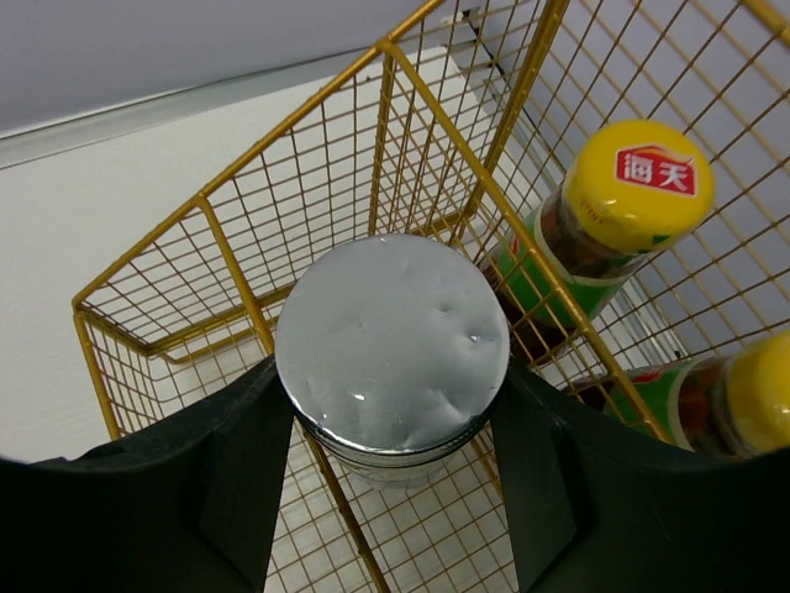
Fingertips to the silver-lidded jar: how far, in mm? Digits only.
40

